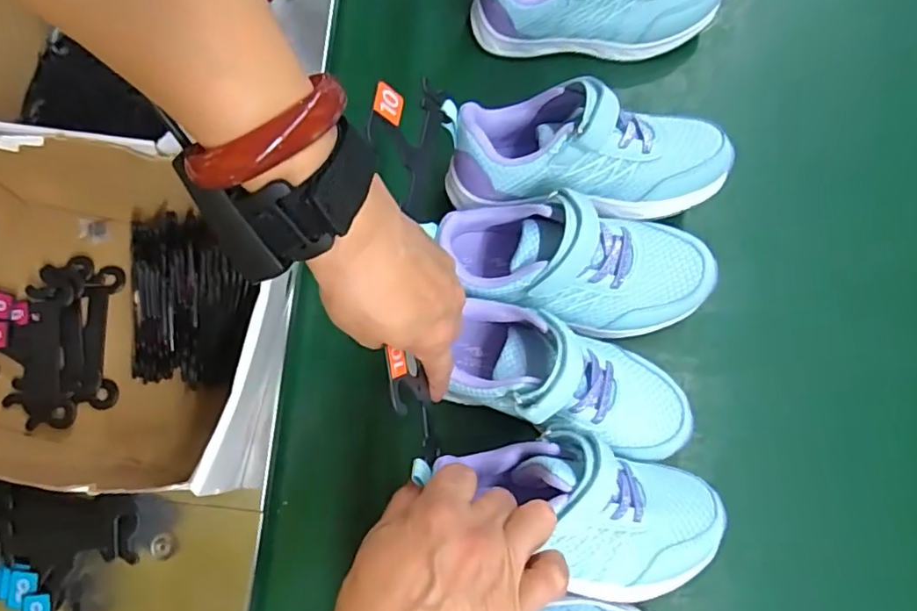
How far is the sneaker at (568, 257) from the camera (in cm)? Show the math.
Opposite edges: (424, 224), (694, 313)
Actual span across the view ≈ 19.0 cm
Span in the image = √((694 − 424)² + (313 − 224)²) = 284 px
Focal length ≈ 590 px
Depth = focal length × actual span ÷ span in the image = 590 × 19.0 ÷ 284 = 39.5 cm
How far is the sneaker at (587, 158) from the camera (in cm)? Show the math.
Opposite edges: (452, 138), (733, 157)
Actual span across the view ≈ 19.5 cm
Span in the image = √((733 − 452)² + (157 − 138)²) = 282 px
Depth = focal length × actual span ÷ span in the image = 590 × 19.5 ÷ 282 = 40.8 cm
